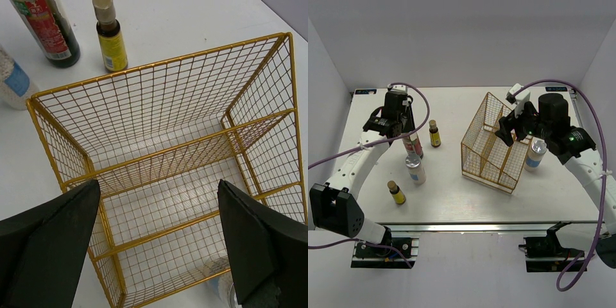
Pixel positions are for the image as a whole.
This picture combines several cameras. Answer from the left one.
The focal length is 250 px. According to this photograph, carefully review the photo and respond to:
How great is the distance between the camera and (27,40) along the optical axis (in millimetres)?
500

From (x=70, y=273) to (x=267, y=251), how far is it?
0.266 feet

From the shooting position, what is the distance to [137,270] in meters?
0.401

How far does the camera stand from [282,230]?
0.242 feet

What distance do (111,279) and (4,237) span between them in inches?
12.15

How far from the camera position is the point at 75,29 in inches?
20.01

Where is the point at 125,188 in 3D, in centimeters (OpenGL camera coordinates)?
(-4.6, -5.7, -41.6)

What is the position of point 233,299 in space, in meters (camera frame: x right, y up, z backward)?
(0.087, -0.158, -0.264)

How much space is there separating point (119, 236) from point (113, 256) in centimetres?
3.1

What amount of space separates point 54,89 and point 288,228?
20.6 cm

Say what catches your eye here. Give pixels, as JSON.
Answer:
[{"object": "basket", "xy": [156, 67]}]

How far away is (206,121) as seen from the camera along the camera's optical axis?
46.6 centimetres

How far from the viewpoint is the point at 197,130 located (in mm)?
461

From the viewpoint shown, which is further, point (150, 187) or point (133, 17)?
point (133, 17)

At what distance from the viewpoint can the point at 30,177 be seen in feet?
1.428

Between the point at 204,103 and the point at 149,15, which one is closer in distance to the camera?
the point at 204,103

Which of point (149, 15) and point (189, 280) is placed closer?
point (189, 280)

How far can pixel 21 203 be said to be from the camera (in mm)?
425
